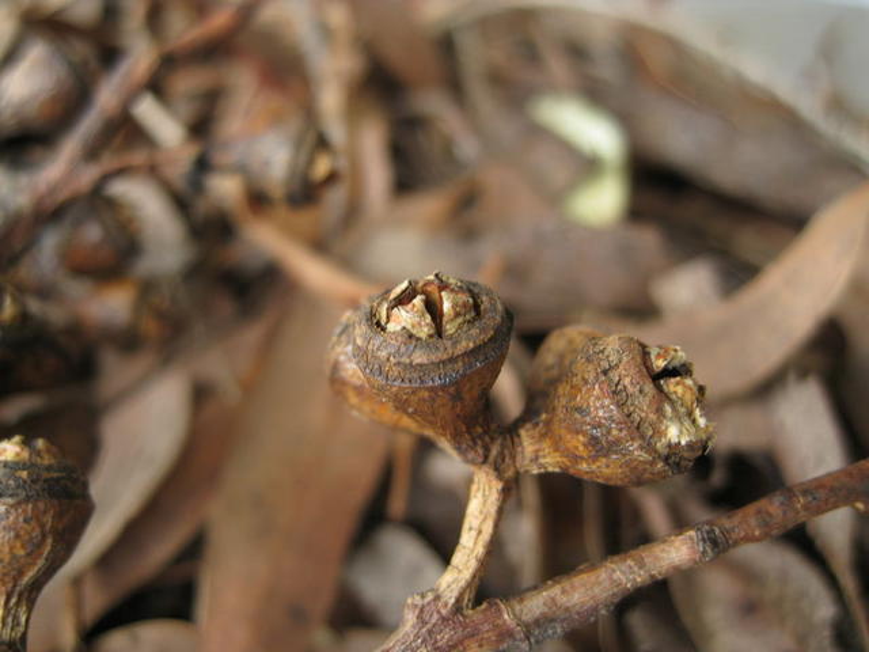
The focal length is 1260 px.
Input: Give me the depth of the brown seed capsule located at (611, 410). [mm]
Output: The camera is 63 mm from the brown seed capsule located at (611, 410).
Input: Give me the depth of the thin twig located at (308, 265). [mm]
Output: The camera is 99 mm from the thin twig located at (308, 265).
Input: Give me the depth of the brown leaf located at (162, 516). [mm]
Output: The camera is 89 mm from the brown leaf located at (162, 516).
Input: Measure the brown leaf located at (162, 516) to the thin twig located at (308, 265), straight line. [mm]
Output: Approximately 23 mm.
